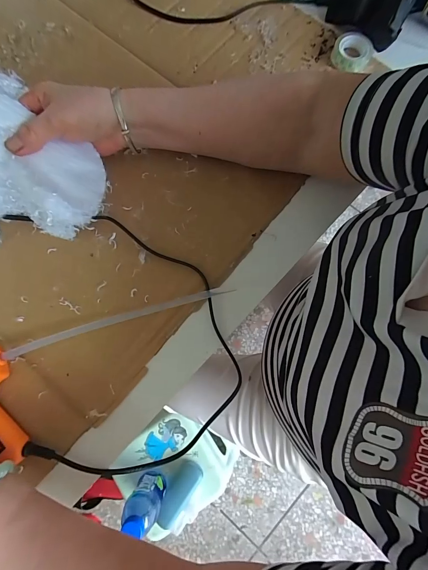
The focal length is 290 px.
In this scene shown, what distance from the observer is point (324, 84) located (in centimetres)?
26.9

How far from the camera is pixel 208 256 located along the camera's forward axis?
31.8 cm

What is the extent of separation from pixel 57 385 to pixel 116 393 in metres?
0.06

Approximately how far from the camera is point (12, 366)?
29.5cm

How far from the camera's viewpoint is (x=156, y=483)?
684mm

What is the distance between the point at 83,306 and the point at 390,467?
0.938 feet

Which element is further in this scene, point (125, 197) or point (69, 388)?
point (125, 197)

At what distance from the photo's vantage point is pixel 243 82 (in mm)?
283

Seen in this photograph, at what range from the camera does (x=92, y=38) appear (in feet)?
1.24

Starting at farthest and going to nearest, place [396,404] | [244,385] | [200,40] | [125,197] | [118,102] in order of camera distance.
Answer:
[244,385] > [200,40] > [125,197] > [118,102] > [396,404]

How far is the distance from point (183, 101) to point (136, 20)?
8.17 inches

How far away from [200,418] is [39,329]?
11.56 inches

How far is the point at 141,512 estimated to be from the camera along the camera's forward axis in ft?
1.92

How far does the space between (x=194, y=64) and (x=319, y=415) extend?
413mm

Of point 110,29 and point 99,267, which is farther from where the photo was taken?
point 110,29

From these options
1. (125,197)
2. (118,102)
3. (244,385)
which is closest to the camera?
(118,102)

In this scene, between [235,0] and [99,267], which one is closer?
[99,267]

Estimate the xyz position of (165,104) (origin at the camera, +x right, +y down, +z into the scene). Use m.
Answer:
(-0.048, -0.179, 0.289)

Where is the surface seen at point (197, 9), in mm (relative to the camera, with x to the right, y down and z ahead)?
(-22, -364, 386)

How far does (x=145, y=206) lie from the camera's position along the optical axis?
0.33 meters

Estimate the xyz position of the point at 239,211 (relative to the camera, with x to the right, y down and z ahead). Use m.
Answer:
(0.028, -0.082, 0.328)

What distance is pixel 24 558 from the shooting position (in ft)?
0.64
